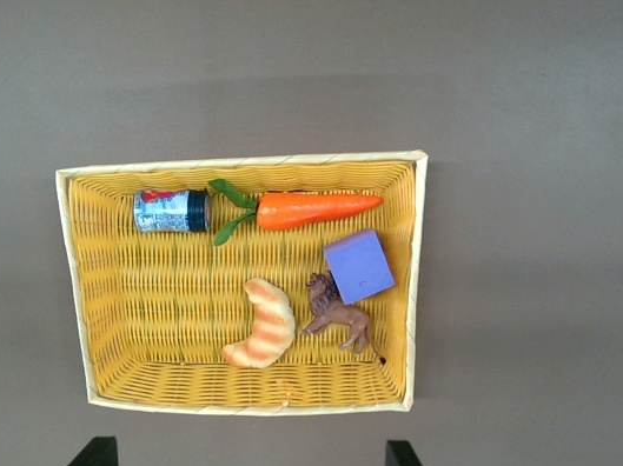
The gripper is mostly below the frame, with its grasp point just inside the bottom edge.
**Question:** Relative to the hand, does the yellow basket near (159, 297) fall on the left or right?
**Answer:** Left.

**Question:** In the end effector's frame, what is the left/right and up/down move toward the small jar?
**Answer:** Left by 125 millimeters and up by 100 millimeters.

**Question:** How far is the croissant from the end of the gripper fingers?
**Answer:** 375 millimeters.

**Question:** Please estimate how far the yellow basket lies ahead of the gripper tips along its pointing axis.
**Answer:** 414 millimeters.

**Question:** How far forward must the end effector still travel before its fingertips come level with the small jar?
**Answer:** 349 millimeters.

